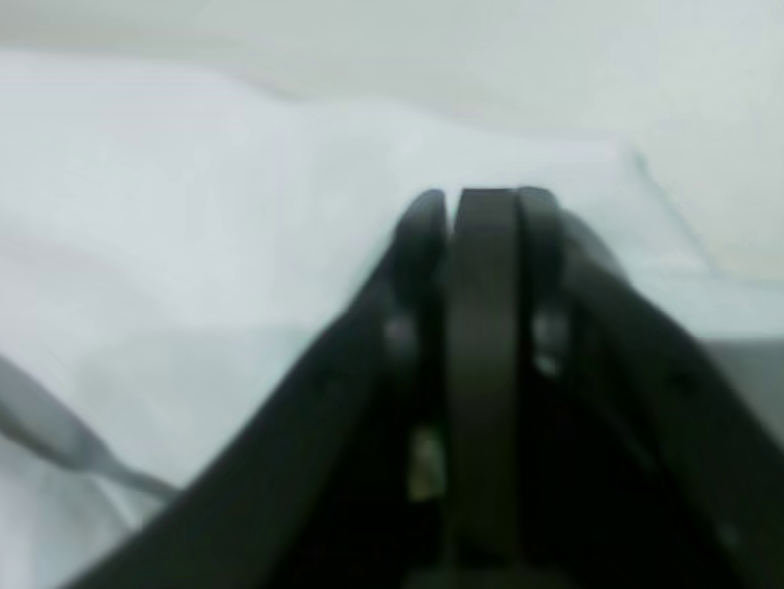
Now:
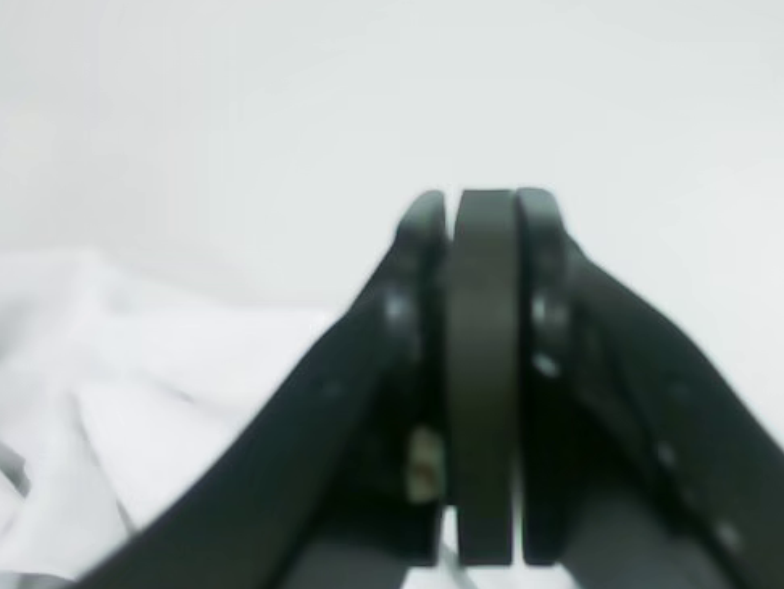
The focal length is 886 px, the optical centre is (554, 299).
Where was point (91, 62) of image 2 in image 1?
out of view
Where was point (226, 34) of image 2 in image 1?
out of view
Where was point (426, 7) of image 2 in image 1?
out of view
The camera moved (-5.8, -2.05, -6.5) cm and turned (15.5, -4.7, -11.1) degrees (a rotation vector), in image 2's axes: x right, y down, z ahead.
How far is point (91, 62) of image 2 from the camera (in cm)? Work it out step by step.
In image 1: out of view, so can't triangulate
Depth ~ 28.4 cm
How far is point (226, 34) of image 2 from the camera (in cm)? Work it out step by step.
In image 1: out of view, so can't triangulate
Depth ~ 26.8 cm
